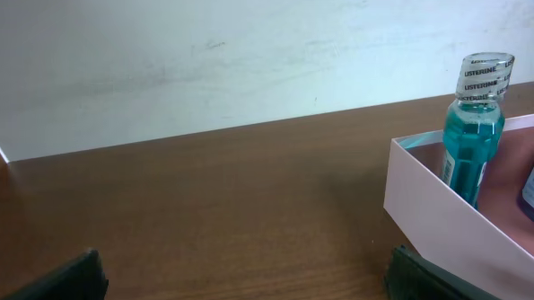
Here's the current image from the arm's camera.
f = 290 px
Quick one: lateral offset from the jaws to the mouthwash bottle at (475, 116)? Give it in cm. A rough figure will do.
19 cm to the right, roughly.
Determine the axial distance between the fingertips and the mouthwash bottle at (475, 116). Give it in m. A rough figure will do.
Roughly 0.16 m ahead of the tips.
